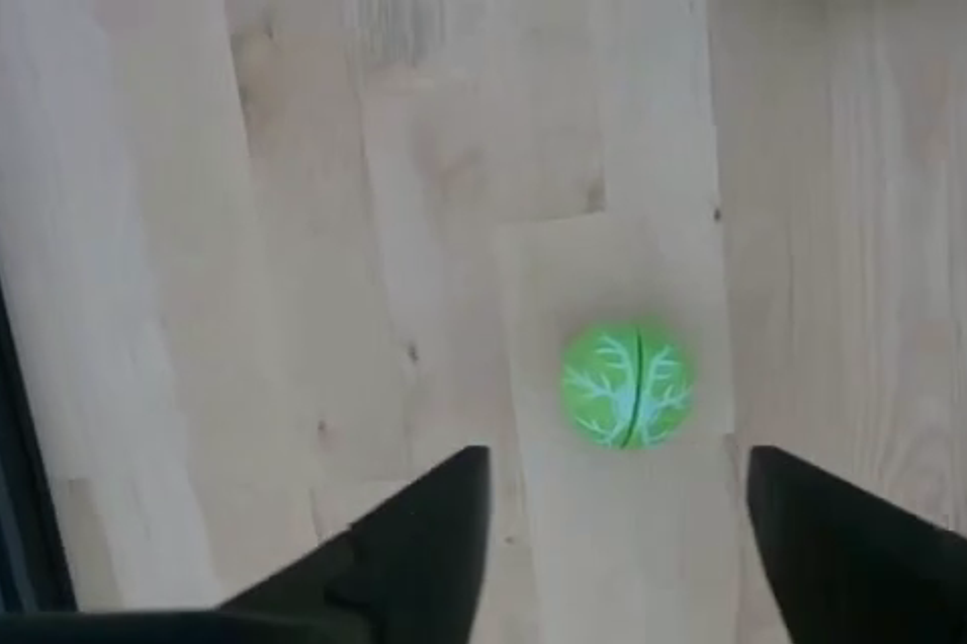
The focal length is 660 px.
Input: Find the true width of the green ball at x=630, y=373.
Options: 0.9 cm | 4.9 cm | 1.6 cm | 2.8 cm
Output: 4.9 cm
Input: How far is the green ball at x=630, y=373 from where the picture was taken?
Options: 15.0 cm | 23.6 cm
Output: 23.6 cm
